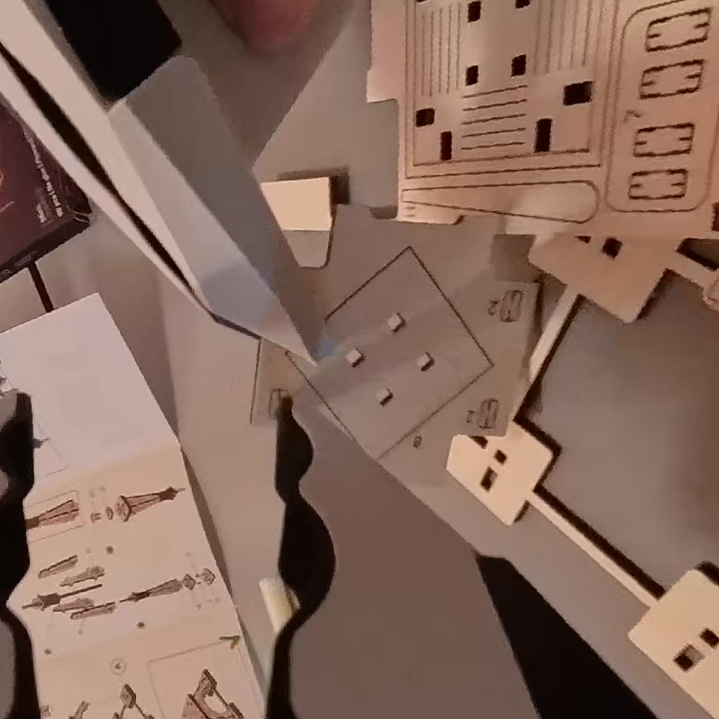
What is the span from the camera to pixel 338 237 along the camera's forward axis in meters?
0.159

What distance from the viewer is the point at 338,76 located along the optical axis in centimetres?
20.2

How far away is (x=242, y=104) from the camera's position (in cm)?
13.0

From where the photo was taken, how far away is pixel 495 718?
0.074 meters

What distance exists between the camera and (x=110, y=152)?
0.119 meters

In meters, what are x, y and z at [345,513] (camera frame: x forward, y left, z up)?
(0.103, 0.003, -0.022)

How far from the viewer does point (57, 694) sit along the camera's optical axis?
1.072ft

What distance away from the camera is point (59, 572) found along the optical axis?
0.330 m

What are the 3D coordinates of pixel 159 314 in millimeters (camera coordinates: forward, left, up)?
(322, 93, 20)

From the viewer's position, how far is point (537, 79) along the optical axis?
0.518 ft

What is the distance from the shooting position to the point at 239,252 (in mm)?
129
